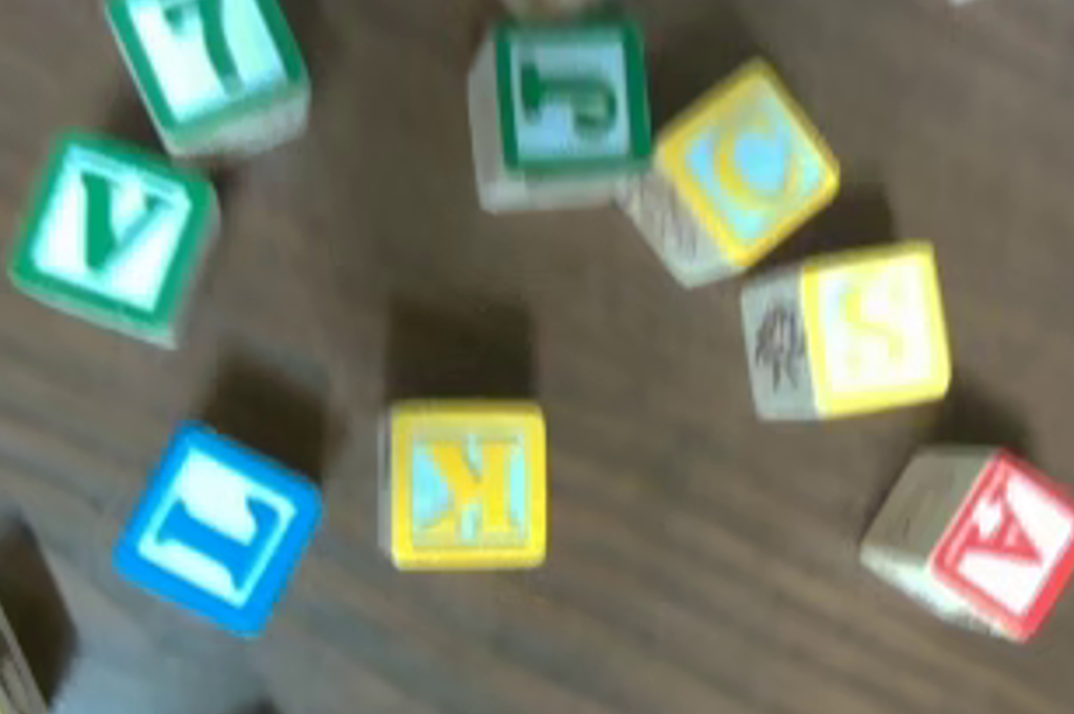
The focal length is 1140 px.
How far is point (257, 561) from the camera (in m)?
0.21
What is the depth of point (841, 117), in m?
0.26
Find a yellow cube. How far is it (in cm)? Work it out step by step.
Pixel: (467, 446)
Endpoints: (465, 400), (465, 568)
Span in pixels = 568 - 400 = 168 px
True span ~ 3.2 cm
Depth = focal length * true span / span in pixels = 1140 * 3.2 / 168 = 21.7 cm
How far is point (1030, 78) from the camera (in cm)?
26.8
